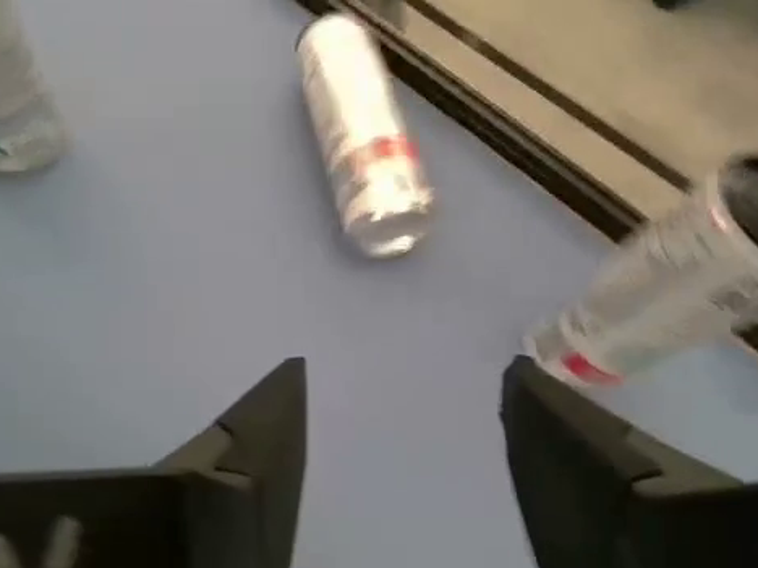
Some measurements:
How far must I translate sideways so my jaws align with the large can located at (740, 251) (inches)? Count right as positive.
4.9
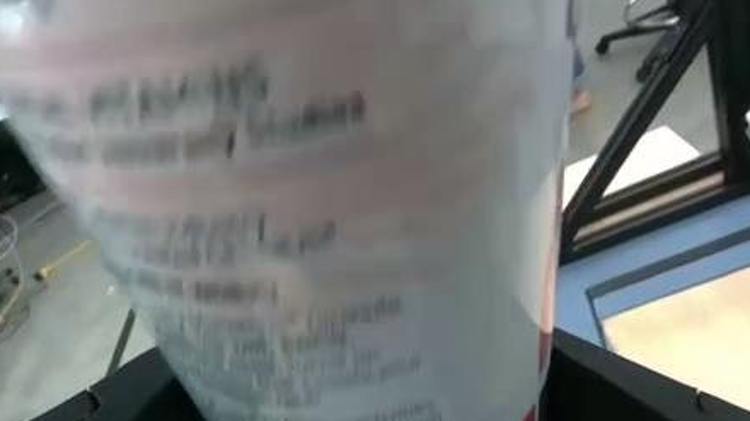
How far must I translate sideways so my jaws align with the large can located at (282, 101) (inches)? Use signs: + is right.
-0.5
